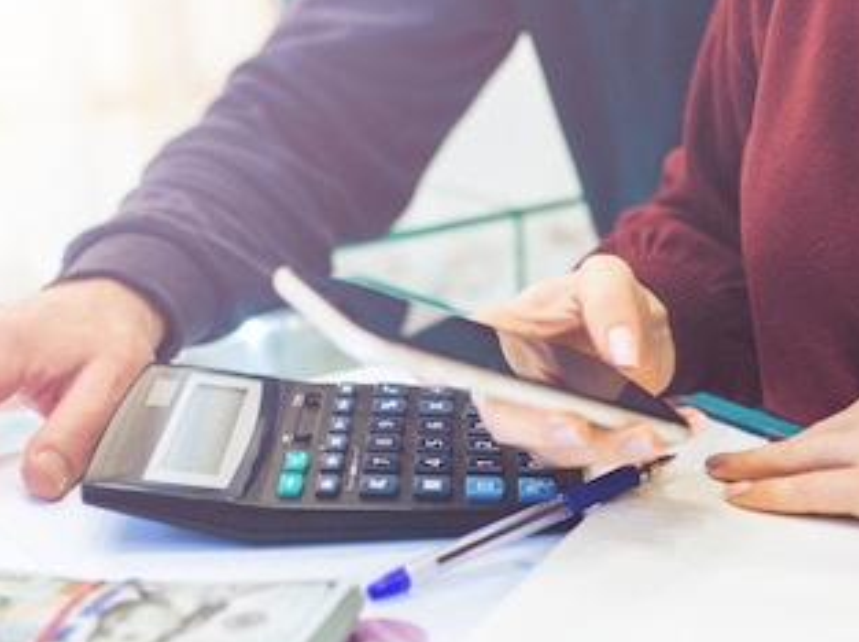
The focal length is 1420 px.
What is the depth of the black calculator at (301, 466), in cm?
60.1
